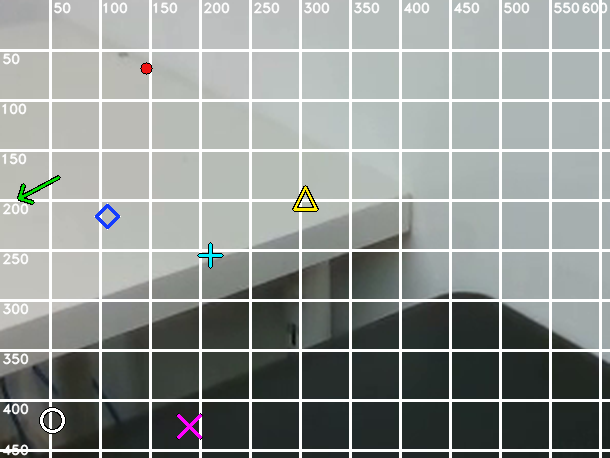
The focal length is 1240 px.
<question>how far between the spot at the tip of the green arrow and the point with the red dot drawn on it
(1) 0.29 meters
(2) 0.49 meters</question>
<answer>1</answer>
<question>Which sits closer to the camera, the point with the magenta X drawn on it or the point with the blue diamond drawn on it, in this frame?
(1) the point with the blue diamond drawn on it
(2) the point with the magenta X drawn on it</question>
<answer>2</answer>
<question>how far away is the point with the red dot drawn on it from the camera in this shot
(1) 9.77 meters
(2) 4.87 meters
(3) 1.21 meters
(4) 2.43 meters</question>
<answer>3</answer>
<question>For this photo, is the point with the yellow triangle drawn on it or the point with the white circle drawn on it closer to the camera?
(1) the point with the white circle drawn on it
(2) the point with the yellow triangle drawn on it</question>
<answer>2</answer>
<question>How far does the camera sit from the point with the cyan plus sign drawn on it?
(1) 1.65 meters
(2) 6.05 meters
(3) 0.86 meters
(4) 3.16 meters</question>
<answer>3</answer>
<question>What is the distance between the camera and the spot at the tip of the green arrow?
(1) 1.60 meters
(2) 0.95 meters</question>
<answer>2</answer>
